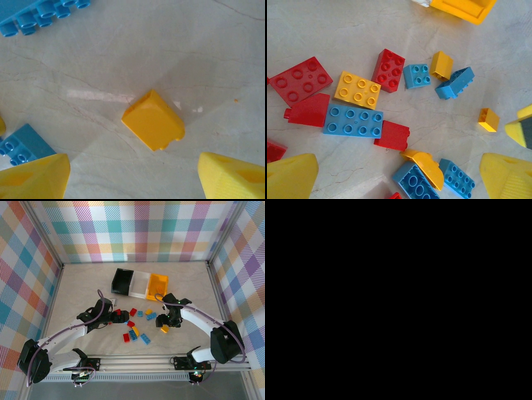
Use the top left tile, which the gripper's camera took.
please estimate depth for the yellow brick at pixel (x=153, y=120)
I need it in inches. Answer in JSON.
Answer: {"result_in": 4.7}
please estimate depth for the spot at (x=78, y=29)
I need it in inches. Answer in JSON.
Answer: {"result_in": 4.6}
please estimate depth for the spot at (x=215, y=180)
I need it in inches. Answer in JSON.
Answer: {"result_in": 3.0}
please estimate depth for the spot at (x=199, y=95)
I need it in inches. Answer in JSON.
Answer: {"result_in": 4.7}
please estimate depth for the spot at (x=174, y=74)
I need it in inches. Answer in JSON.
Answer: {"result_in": 4.6}
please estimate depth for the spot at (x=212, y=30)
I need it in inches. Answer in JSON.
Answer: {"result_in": 4.0}
